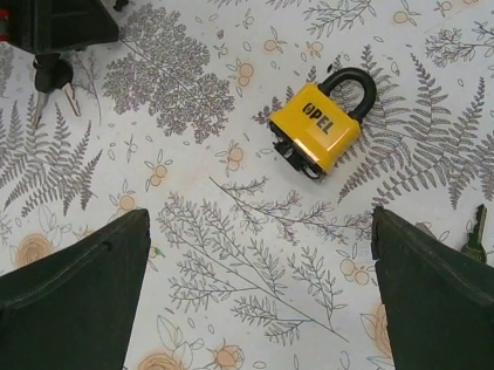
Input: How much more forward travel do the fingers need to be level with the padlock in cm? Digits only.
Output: 10.6
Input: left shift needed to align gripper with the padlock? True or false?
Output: False.
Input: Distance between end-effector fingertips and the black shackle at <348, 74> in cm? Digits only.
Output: 16.1
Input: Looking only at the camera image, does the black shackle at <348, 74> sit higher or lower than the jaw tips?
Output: Higher.
